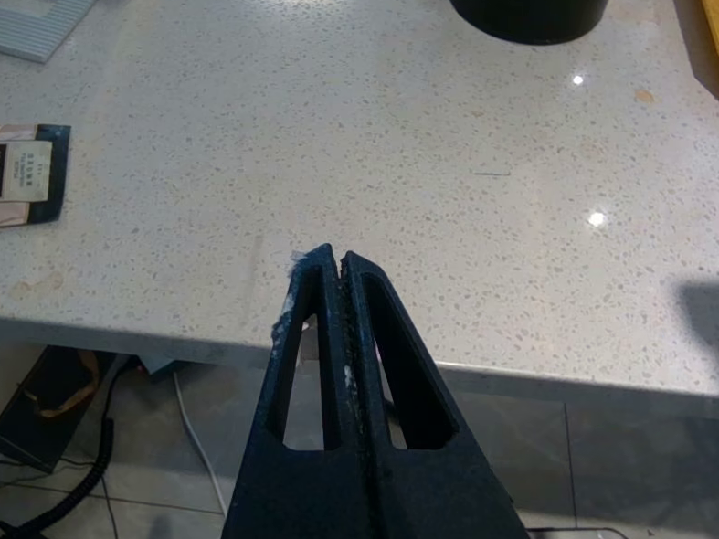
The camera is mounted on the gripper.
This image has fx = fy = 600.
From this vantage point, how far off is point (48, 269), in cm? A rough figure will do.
Along the camera's viewing axis, point (48, 269) is 37 cm out.
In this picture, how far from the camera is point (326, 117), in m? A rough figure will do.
The camera sees point (326, 117) at a depth of 0.46 m.
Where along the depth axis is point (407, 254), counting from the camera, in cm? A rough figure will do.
In this image, the depth of point (407, 254) is roughly 40 cm.
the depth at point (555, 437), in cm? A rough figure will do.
Relative to the camera, point (555, 437) sits at a depth of 113 cm.
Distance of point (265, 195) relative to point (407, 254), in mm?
distance from point (407, 254) to point (265, 195) is roughly 108 mm
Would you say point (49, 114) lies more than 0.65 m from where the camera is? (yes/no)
No
